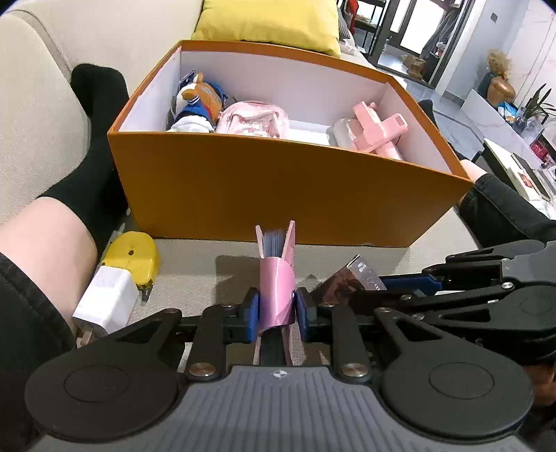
Question: So how far away from us is the photo card box at 351,278 in this picture?
A) 3.5 in
B) 10.2 in
C) 7.1 in
D) 5.0 in
Answer: C)

Question: So how far away from us is the black sock at 89,158 in this picture?
A) 8.6 in
B) 41.0 in
C) 3.9 in
D) 18.7 in
Answer: A)

Question: So how far away from us is the yellow cushion at 267,24 in this picture?
A) 13.5 in
B) 22.4 in
Answer: B)

Question: So how far away from us is the yellow tape measure at 130,253 in this picture?
A) 8.0 in
B) 23.2 in
C) 16.3 in
D) 11.4 in
Answer: A)

Question: So how far away from us is the pink card holder at 276,278 in this picture?
A) 5.5 in
B) 2.9 in
Answer: A)

Question: So how far away from us is the point at 270,29 in this picture?
A) 2.7 in
B) 11.1 in
C) 22.7 in
D) 5.5 in
Answer: C)

